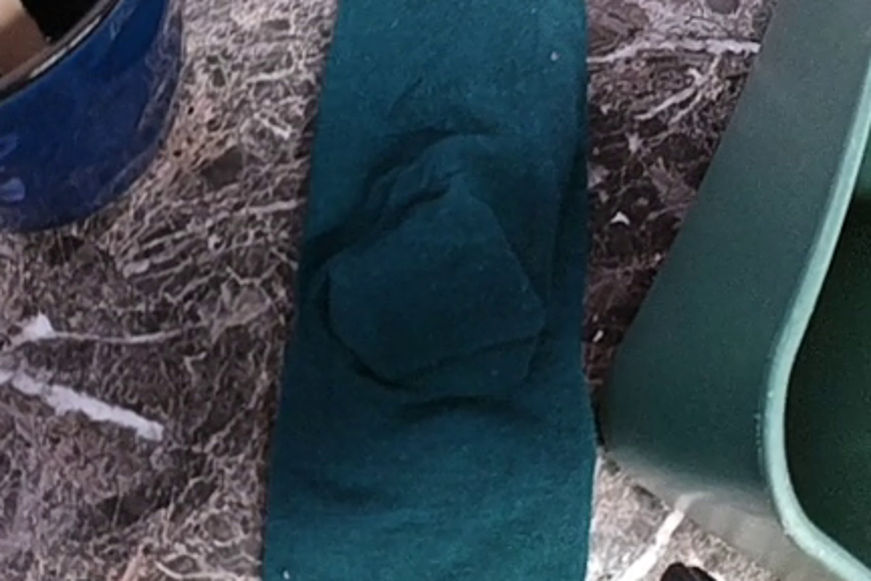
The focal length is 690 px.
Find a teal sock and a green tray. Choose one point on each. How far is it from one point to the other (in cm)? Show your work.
Teal sock: pixel (428, 509), depth ~ 16.2 cm
Green tray: pixel (823, 388), depth ~ 16.6 cm
Offset in the image plane ~ 11.7 cm
Depth offset = 16.6 - 16.2 = 0.4 cm
Distance = sqrt(offset in the image plane**2 + depth offset**2) = sqrt(11.7**2 + 0.4**2) = 11.7 cm
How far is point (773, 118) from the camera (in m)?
0.164
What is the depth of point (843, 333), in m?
0.169
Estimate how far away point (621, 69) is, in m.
0.205
